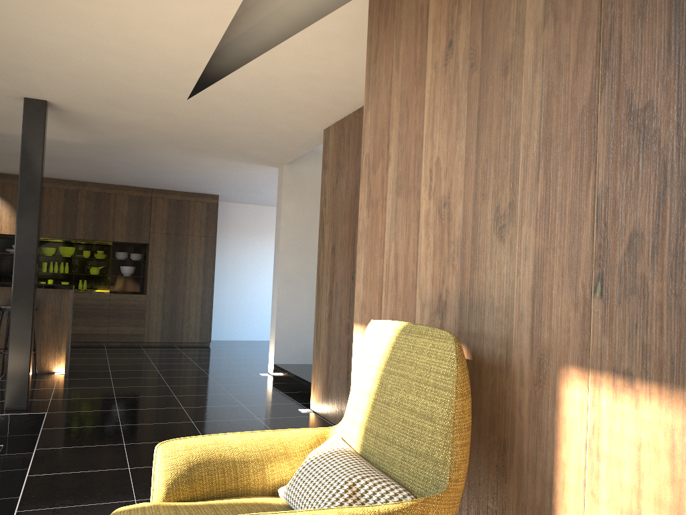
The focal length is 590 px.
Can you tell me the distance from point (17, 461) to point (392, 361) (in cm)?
364

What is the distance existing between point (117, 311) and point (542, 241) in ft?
30.8

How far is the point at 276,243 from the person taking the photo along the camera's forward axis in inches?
305

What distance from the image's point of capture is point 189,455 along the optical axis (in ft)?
6.35

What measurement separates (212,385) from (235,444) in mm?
4824

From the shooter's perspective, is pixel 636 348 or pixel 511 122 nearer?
pixel 636 348

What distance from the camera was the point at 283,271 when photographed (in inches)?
300

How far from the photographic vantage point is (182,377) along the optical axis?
715 cm

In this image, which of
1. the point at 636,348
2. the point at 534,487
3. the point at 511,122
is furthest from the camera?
the point at 511,122

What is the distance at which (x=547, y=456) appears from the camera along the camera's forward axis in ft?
5.39

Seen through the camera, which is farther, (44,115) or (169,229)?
(169,229)

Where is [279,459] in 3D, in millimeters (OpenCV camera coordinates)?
(-219, 672, 2058)

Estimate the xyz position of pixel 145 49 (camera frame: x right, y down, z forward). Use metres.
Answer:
(-1.30, -1.42, 3.91)

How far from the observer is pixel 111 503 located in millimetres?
3142

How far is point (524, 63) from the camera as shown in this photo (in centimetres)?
182

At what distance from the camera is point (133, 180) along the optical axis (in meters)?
9.41

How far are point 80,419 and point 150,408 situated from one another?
67 cm

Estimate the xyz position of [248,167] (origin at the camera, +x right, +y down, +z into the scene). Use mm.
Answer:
(-1265, -1302, 7928)

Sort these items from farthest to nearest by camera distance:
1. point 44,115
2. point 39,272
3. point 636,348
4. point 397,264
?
point 39,272 > point 44,115 > point 397,264 > point 636,348

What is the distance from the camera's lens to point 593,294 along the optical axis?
1.52 m

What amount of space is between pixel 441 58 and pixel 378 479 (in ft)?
5.07

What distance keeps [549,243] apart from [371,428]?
795 millimetres

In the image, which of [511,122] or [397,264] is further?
[397,264]
